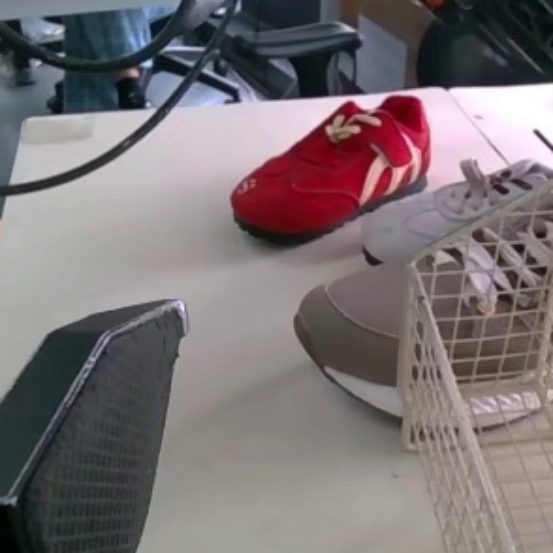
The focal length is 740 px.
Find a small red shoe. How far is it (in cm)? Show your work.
Position in the image: (363, 160)
Endpoints: (314, 131), (353, 217)
Size in pixels = √((353 − 314)² + (217 − 131)²) = 94 px
True size ≈ 6.8 cm
Depth = focal length × true size / size in pixels = 740 × 6.8 / 94 = 53.5 cm
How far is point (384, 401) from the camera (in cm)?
34.8
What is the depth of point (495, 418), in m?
0.360
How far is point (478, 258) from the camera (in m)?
0.377
